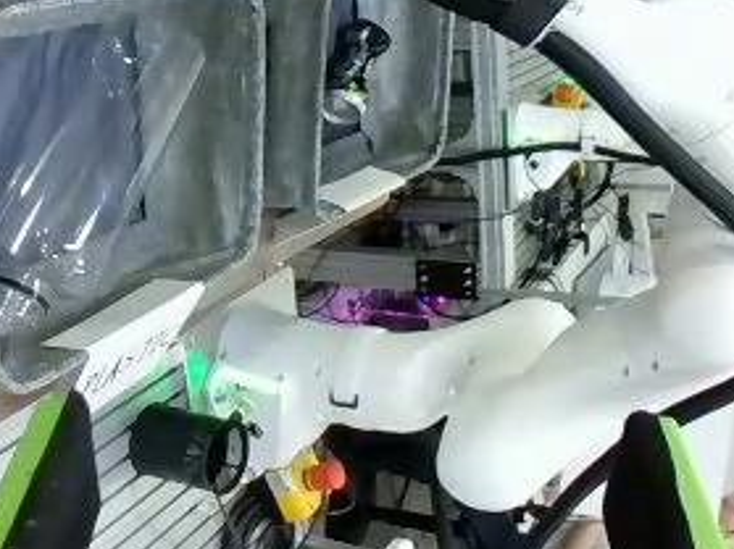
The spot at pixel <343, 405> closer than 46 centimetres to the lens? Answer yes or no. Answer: no
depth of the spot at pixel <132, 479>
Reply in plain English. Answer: 97.9 centimetres or so.
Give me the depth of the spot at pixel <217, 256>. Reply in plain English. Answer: It's roughly 72.2 centimetres from the lens.
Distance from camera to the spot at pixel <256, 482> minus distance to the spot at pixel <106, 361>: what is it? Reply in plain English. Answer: by 58.4 centimetres
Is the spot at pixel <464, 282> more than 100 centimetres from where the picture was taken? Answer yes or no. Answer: yes
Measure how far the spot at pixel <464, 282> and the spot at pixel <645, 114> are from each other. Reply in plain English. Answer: Approximately 152.7 centimetres.
